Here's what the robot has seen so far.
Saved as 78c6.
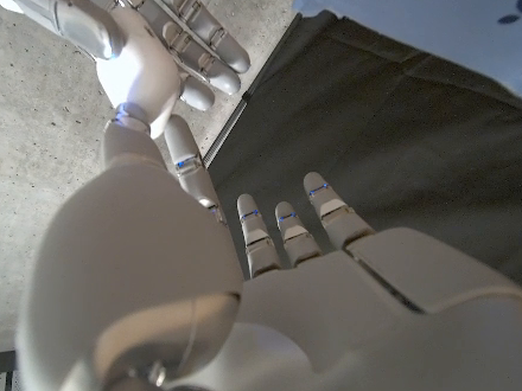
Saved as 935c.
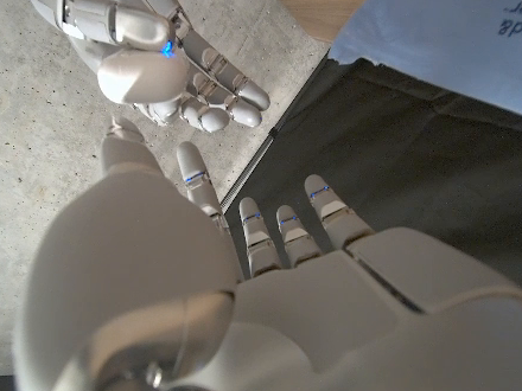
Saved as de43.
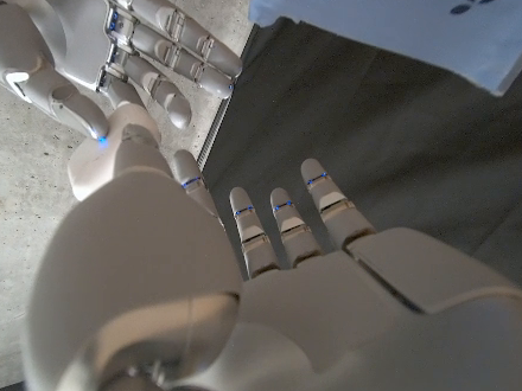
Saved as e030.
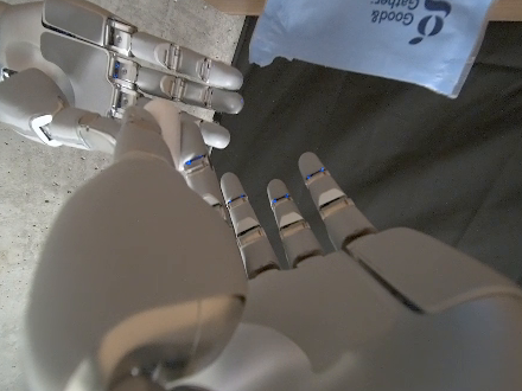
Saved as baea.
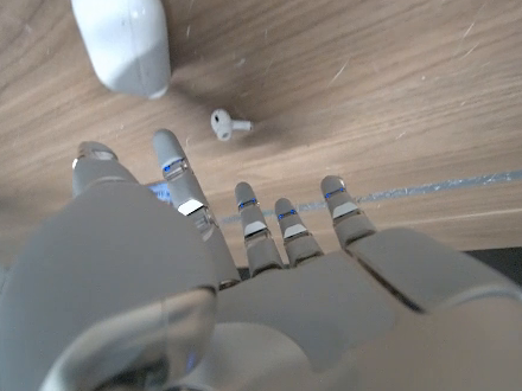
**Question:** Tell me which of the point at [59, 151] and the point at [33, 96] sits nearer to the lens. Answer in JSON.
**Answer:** {"answer": "point at [33, 96]"}

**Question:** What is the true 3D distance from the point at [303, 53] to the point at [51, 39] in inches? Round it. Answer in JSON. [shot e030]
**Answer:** {"answer_in": 7}

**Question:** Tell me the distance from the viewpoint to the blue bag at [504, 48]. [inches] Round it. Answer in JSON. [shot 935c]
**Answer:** {"answer_in": 5}

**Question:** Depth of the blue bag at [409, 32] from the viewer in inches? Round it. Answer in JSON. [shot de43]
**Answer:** {"answer_in": 5}

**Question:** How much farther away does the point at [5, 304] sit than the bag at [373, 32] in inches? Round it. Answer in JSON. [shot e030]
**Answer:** {"answer_in": 20}

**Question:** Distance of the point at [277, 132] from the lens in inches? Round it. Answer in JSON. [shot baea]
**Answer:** {"answer_in": 9}

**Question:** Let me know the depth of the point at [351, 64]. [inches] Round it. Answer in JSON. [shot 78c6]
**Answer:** {"answer_in": 23}

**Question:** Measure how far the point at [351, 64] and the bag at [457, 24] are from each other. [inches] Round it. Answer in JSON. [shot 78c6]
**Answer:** {"answer_in": 20}

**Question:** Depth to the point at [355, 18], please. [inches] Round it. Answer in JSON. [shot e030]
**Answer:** {"answer_in": 7}

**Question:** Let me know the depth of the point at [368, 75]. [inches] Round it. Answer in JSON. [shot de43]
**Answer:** {"answer_in": 20}

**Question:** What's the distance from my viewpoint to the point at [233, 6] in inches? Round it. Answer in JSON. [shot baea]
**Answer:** {"answer_in": 6}

